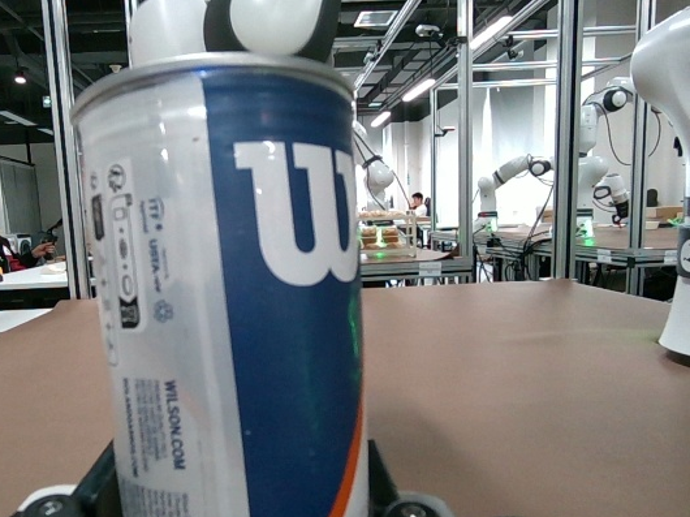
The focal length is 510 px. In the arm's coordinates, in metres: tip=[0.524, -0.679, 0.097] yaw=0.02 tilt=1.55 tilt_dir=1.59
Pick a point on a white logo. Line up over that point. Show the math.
White logo: at (297, 267)
Where the gripper would land: below the picture
Offset right in the picture: about 0.019 m
Offset up in the picture: about -0.051 m, ignoring height (the point only appears above the landing spot because of the viewpoint)
Picture right, in the arm's axes = (cos(yaw), sin(yaw)) = (cos(0.02), sin(0.02)) = (1.000, 0.020)
Picture up, in the arm's axes = (-sin(yaw), cos(yaw)) = (-0.020, 1.000)
Move = offset right * picture right + offset up * picture up = 0.019 * (1.000, 0.020) + (-0.051) * (-0.020, 1.000) = (0.020, -0.051) m
New position = tip + move = (0.524, -0.679) + (0.020, -0.051) = (0.544, -0.730) m
Distance to move = sqrt(0.020^2 + (-0.051)^2) = 0.055 m
Lined up to begin with (within 0.02 m)? 0.055 >= 0.02, so no
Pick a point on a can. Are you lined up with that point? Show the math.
Can: at (216, 164)
Where the gripper would land: below the picture
Offset right in the picture: about 0.004 m
Offset up in the picture: about -0.055 m, ignoring height (the point only appears above the landing spot because of the viewpoint)
Picture right, in the arm's axes = (cos(yaw), sin(yaw)) = (cos(0.02), sin(0.02)) = (1.000, 0.020)
Picture up, in the arm's axes = (-sin(yaw), cos(yaw)) = (-0.020, 1.000)
Move = offset right * picture right + offset up * picture up = 0.004 * (1.000, 0.020) + (-0.055) * (-0.020, 1.000) = (0.005, -0.055) m
New position = tip + move = (0.524, -0.679) + (0.005, -0.055) = (0.529, -0.734) m
Distance to move = sqrt(0.005^2 + (-0.055)^2) = 0.055 m
Lined up (within 0.02 m)? 0.055 >= 0.02, so no
